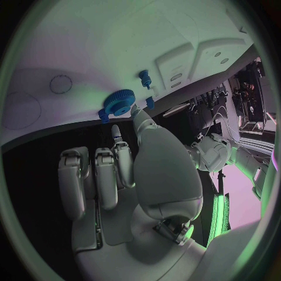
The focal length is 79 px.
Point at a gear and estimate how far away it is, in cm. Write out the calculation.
Position in the image: (120, 105)
Edge pixels: (104, 110), (134, 95)
Apparent size = √((134 - 104)² + (110 - 95)²) = 34 px
Physical size ≈ 5.6 cm
Distance from the camera = focal length · physical size / apparent size = 79 · 5.6 / 34 = 13.0 cm
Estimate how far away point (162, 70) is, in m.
0.093
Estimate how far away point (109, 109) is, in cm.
13.2
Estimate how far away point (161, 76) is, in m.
0.121
